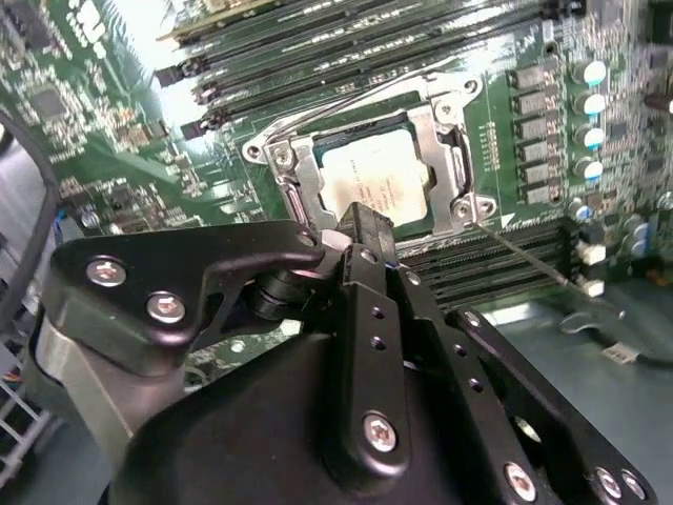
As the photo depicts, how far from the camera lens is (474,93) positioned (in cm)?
16.9

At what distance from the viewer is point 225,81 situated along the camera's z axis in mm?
166

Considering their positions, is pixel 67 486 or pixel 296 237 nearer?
pixel 296 237

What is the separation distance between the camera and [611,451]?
0.090 m

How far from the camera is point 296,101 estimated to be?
0.562ft

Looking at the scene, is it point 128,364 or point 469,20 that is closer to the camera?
point 128,364

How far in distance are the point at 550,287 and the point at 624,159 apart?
0.071 m

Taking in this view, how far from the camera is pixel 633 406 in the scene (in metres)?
0.168

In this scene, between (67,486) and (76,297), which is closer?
(76,297)

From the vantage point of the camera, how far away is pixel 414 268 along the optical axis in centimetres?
21.0

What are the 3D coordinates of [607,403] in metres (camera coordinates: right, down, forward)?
(0.114, 0.064, 0.172)

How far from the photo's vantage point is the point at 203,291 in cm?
8.1

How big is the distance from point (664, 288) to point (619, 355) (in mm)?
49

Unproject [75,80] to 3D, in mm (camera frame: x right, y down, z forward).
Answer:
(-106, -69, 168)

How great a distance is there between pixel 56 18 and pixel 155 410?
0.540 feet

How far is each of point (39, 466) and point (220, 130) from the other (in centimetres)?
21.7

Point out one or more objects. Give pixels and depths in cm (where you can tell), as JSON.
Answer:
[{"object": "cpu", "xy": [371, 177], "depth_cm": 18.1}, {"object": "thin wire lever", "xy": [526, 255]}]

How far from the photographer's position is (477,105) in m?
0.173
